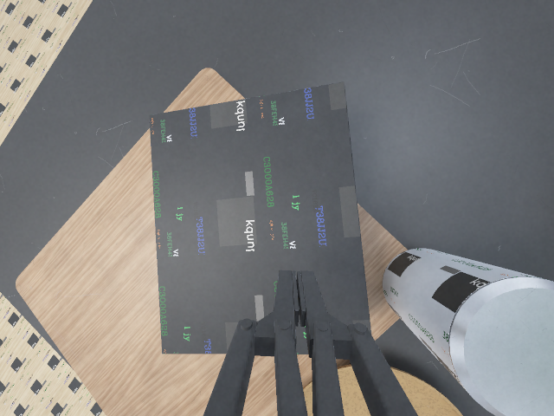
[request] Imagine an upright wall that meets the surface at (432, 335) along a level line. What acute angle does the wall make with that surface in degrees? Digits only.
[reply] 0
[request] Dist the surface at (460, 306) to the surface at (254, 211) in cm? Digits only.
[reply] 14.2
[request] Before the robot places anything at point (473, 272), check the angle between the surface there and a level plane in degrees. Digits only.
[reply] 90
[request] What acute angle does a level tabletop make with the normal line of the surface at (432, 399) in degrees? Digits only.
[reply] 67
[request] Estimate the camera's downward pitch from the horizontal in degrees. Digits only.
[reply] 81
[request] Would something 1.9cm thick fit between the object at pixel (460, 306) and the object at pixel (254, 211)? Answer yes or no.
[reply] Yes
